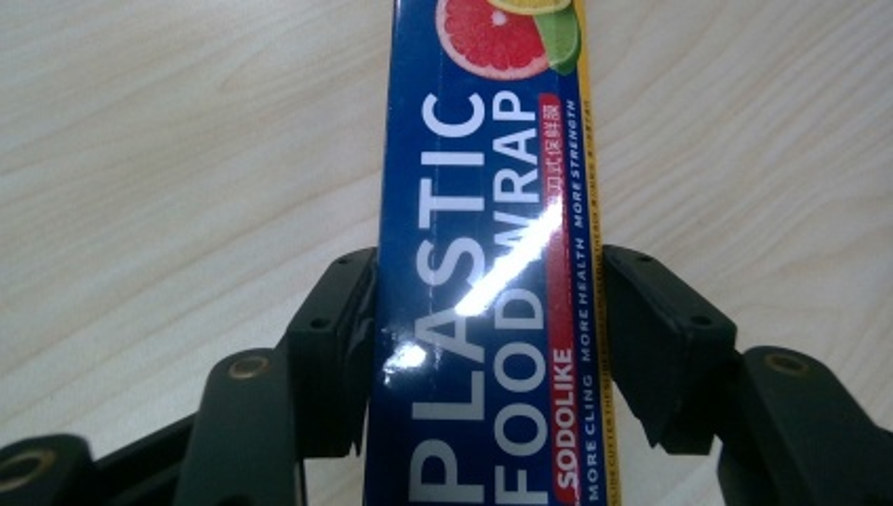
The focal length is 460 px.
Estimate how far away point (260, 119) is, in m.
0.153
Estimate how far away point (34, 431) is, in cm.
12.3
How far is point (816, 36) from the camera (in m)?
0.195
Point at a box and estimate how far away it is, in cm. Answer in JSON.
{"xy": [491, 416], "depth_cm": 7.6}
